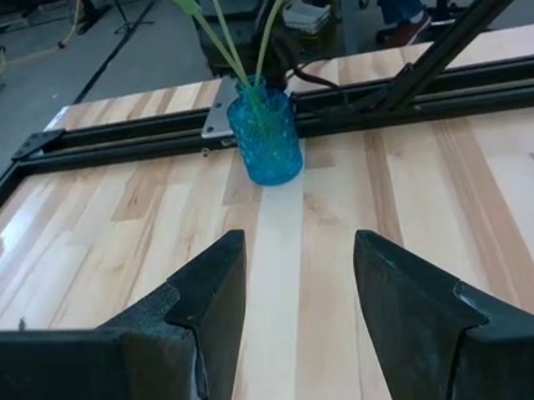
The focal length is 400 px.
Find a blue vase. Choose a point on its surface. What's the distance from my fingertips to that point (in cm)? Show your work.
Where the fingertips would meet: at (300, 251), depth: about 11.0 cm
Blue vase: at (260, 114), depth: about 39.1 cm
Ahead = object depth - fingertip depth = 39.1 - 11.0 = 28.1 cm
Right of the fingertips: about -1.2 cm
Down from the fingertips: about -8.4 cm
Distance = sqrt(ahead^2 + right^2 + down^2) = sqrt(28.1^2 + (-1.2)^2 + (-8.4)^2) = 29.4 cm
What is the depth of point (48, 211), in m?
0.496
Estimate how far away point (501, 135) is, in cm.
40.5
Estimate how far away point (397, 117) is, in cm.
45.3
